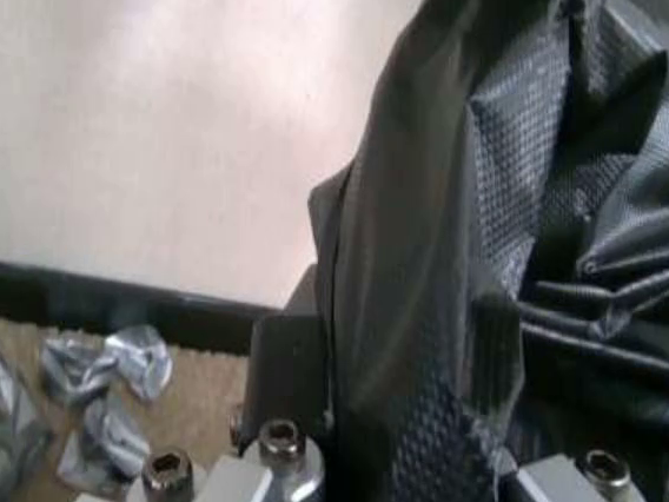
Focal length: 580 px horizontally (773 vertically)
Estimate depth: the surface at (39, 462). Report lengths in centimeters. It's roughly 38.2 cm from the lens.
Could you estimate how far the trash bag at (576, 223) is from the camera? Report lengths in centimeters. About 13.3 cm from the camera.
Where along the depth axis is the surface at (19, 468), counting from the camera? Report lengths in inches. 14.3 in from the camera.
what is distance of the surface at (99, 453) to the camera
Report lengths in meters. 0.447 m, roughly.
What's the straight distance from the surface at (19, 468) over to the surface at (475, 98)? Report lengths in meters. It's about 0.370 m.
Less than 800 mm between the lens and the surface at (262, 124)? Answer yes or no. yes
